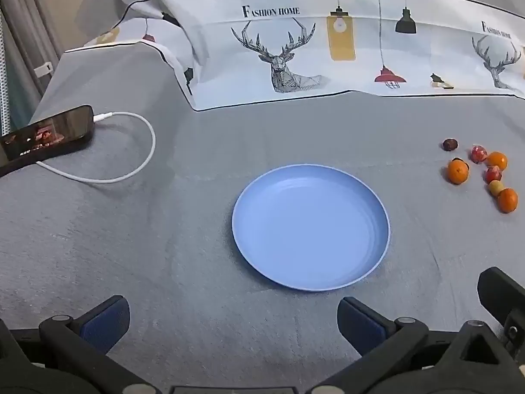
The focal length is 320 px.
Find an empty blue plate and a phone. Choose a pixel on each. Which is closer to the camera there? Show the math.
Empty blue plate: at (310, 227), depth: about 41.2 cm
Phone: at (36, 140), depth: about 31.3 cm
Compare the depths: 31.3 < 41.2
Answer: phone
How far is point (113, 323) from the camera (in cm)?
11.7
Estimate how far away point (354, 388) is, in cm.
6.1
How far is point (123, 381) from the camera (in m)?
0.064
